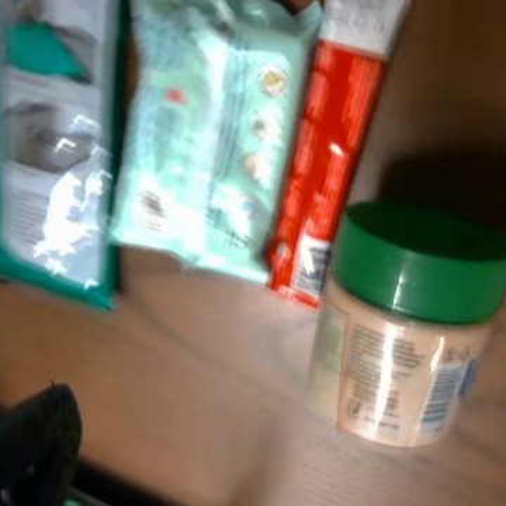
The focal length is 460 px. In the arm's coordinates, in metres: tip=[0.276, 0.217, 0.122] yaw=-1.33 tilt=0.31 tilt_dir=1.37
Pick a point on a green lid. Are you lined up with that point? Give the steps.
Green lid: pixel (423, 264)
Spot straight below the gripper: (356, 295)
Offset right in the image ≈ 0.021 m
Offset up in the image ≈ 0.015 m
Image right, in the arm's axes = (cos(yaw), sin(yaw)) = (cos(-1.33), sin(-1.33)) = (0.238, -0.971)
Image up, in the arm's axes = (-sin(yaw), cos(yaw)) = (0.971, 0.238)
Move = offset right × image right + offset up × image up = 0.021 × (0.238, -0.971) + 0.015 × (0.971, 0.238) = (0.020, -0.017) m
Goal = tip + move = (0.276, 0.217) + (0.020, -0.017) = (0.296, 0.200) m
Distance to move = √(0.020² + (-0.017)²) = 0.026 m
Lined up (within 0.02 m)? 0.026 ≥ 0.02, so no
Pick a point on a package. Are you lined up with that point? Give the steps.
Package: pixel (226, 48)
Spot straight below the gripper: (356, 295)
Offset right in the image ≈ -0.063 m
Offset up in the image ≈ 0.086 m
Image right, in the arm's axes = (cos(yaw), sin(yaw)) = (cos(-1.33), sin(-1.33)) = (0.238, -0.971)
Image up, in the arm's axes = (-sin(yaw), cos(yaw)) = (0.971, 0.238)
Move = offset right × image right + offset up × image up = -0.063 × (0.238, -0.971) + 0.086 × (0.971, 0.238) = (0.069, 0.082) m
Goal = tip + move = (0.276, 0.217) + (0.069, 0.082) = (0.345, 0.299) m
Distance to move = √(0.069² + 0.082²) = 0.107 m
Lined up (within 0.02 m)? 0.107 ≥ 0.02, so no
